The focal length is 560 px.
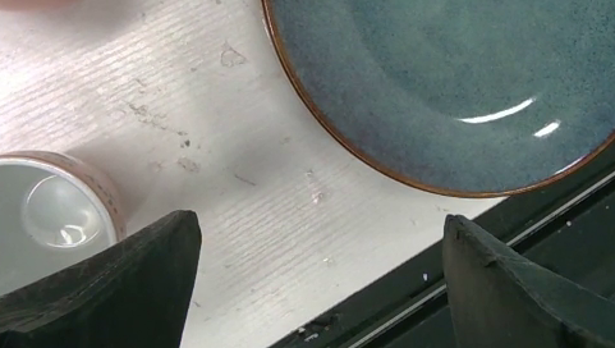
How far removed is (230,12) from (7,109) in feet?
0.38

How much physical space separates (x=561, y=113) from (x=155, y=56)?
0.21 m

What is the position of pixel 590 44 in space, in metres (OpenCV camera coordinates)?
(0.147, -0.067, 0.277)

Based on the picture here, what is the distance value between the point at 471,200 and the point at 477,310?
0.727ft

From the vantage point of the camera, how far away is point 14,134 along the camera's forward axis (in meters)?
0.27

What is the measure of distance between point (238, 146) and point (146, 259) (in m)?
0.18

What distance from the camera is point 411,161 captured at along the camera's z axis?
25.6 centimetres

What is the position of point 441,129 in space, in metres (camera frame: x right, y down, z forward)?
(0.066, -0.022, 0.266)

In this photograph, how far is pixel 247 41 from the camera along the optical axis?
0.29 m

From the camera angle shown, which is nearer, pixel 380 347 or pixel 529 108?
pixel 529 108

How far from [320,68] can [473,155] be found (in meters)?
0.09

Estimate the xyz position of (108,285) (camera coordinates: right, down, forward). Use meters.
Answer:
(-0.033, 0.019, 0.096)

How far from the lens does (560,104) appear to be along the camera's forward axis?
0.906 feet

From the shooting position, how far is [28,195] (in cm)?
27.4

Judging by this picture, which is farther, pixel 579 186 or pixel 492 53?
pixel 579 186

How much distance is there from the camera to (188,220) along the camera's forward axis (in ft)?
0.47

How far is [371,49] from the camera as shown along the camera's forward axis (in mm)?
259

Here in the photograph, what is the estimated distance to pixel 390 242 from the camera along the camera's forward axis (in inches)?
12.44

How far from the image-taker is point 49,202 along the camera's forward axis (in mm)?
277

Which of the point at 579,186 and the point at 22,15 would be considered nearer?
the point at 22,15

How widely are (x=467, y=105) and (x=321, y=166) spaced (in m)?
0.08
